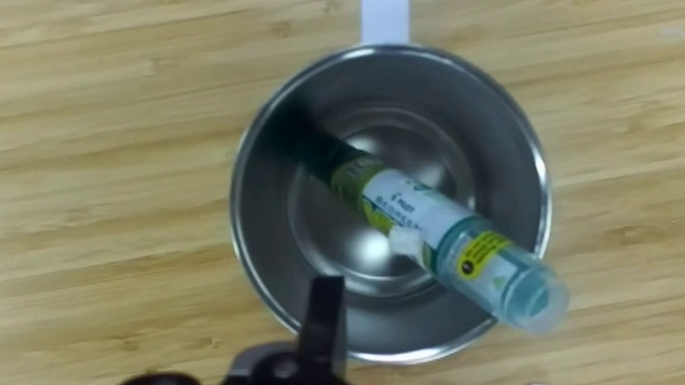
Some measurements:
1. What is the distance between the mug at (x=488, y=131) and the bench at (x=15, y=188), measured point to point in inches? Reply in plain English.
Just about 7.4 inches.
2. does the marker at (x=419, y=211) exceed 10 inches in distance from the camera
No.
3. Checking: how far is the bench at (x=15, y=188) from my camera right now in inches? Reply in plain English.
11.2 inches from the camera.
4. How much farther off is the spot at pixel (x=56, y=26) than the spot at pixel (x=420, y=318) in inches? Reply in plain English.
The spot at pixel (x=56, y=26) is 2.7 inches farther back.
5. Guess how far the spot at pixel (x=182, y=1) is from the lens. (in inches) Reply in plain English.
The camera is 11.2 inches from the spot at pixel (x=182, y=1).
